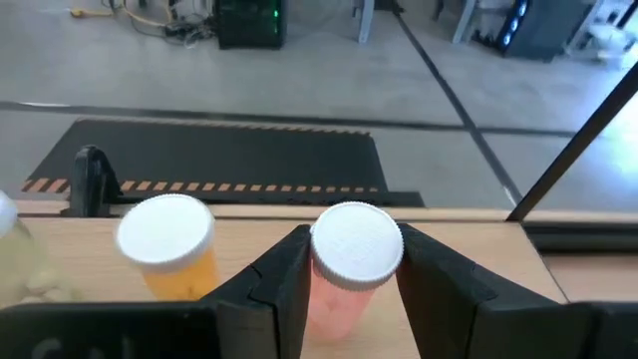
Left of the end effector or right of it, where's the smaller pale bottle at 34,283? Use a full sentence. In this image, the smaller pale bottle at 34,283 sits on the gripper's left.
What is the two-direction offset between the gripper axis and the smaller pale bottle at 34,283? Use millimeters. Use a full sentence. The alignment correction needed for the smaller pale bottle at 34,283 in the gripper's frame is 123 mm left and 24 mm down.
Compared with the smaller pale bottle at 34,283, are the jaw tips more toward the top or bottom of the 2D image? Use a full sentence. The jaw tips are closer to the top edge than the smaller pale bottle at 34,283.
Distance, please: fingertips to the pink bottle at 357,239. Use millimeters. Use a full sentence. The straight-line distance between the gripper tips and the pink bottle at 357,239 is 19 mm.
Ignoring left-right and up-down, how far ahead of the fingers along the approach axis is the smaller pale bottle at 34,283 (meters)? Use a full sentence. In the gripper's forward direction, the gap from the tips to the smaller pale bottle at 34,283 measures 0.007 m.
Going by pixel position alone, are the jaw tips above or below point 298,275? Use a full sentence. The jaw tips appear above point 298,275 in the image.
